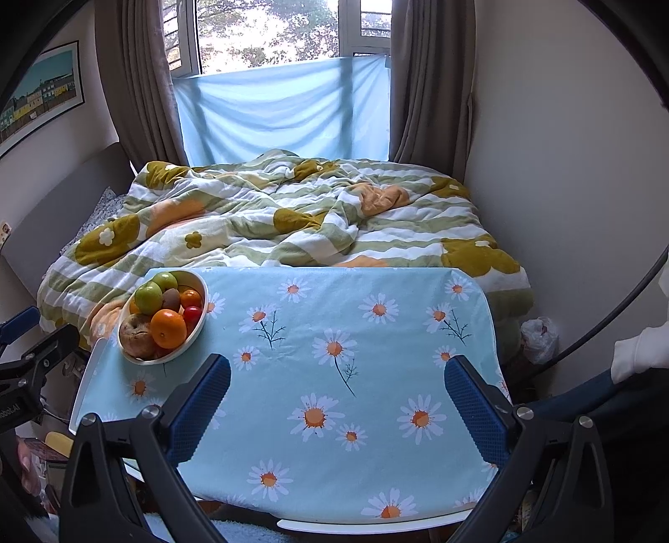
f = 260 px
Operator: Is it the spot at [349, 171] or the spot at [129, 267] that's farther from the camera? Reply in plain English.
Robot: Of the pair the spot at [349, 171] and the spot at [129, 267], the one farther out is the spot at [349, 171].
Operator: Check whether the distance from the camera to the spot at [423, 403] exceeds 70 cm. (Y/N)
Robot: N
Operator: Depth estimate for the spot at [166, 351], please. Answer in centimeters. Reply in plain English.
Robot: The spot at [166, 351] has a depth from the camera of 32.0 cm.
